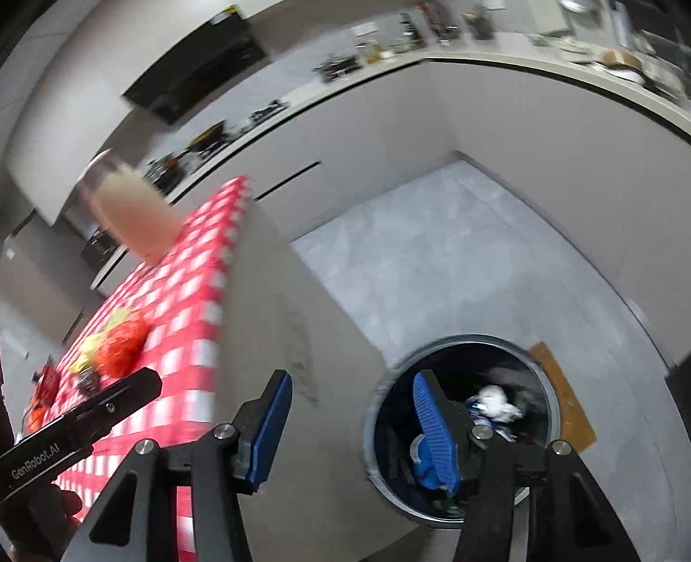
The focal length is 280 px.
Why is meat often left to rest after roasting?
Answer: Resting lets the juices settle back through the meat, so less runs out when it is cut.
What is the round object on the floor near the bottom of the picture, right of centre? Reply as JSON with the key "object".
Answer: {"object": "trash bin"}
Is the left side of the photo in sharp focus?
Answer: No, the things on the left, such as the items on the tabletop, look somewhat blurry.
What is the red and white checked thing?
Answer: It is a checked cloth covering the top of a table or counter.
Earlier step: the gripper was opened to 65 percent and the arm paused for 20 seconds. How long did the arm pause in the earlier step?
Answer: The arm paused for 20 seconds.
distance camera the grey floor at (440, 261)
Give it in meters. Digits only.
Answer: 1.308
